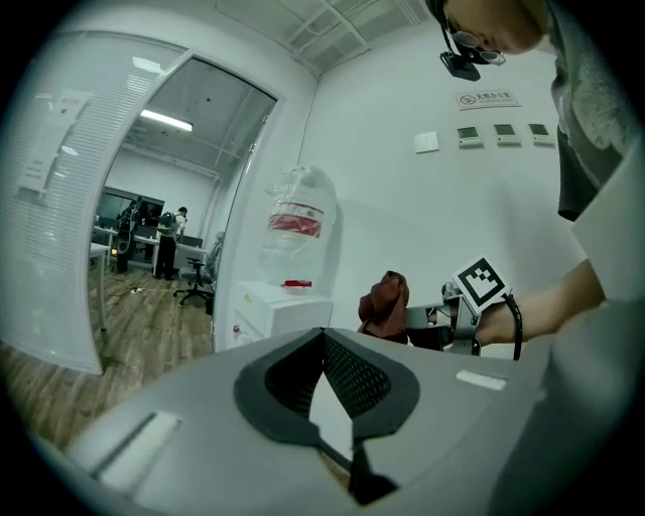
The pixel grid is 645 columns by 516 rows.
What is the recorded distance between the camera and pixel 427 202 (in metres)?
0.408

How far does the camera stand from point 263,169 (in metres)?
0.968

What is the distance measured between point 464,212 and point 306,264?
0.514 m

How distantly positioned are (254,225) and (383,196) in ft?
2.694

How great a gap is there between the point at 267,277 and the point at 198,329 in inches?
63.54

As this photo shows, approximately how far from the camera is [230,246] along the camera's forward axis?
90.2 centimetres

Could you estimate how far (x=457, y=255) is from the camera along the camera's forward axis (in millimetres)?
338

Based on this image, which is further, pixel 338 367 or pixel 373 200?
pixel 373 200

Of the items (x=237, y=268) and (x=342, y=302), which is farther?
(x=237, y=268)

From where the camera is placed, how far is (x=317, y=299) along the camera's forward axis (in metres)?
0.535

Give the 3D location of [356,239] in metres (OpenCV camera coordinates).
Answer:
(0.124, -0.065, 0.574)

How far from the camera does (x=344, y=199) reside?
0.646m

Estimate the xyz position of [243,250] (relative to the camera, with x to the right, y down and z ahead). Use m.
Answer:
(-0.532, -0.039, 0.938)

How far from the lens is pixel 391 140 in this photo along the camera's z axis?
0.513 m

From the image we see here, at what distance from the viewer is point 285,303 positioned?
42.3cm

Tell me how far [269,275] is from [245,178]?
81.1cm

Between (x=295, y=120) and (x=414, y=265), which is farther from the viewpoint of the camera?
(x=295, y=120)

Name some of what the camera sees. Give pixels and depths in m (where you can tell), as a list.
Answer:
- cloth (386, 301)
- glass partition (60, 202)
- office chair (197, 278): 1.904 m
- dispenser (277, 307): 0.389 m
- person (166, 242)
